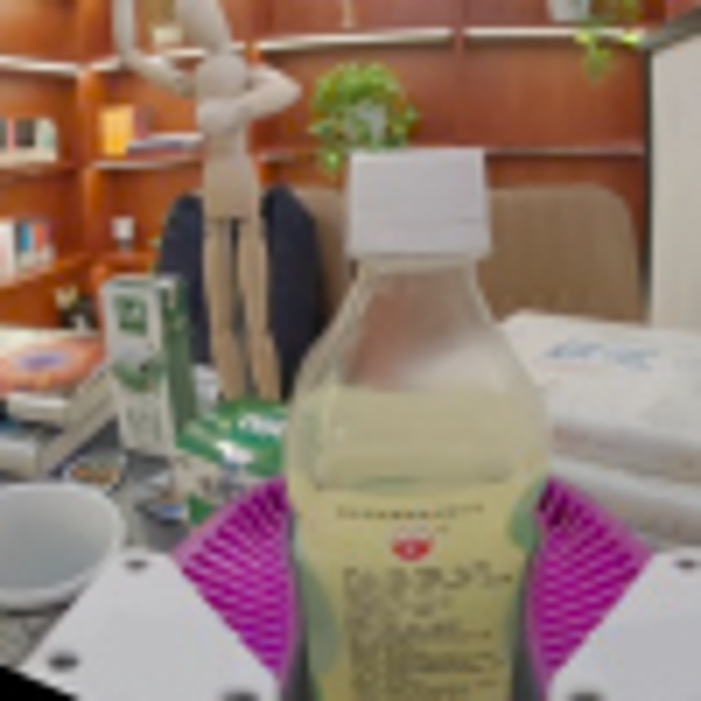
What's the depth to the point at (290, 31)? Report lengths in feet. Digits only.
7.4
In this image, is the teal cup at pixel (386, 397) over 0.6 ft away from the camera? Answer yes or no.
Not in the image
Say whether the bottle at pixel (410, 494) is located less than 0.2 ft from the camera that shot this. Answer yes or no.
No
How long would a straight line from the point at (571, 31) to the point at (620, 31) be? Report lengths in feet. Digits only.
0.6
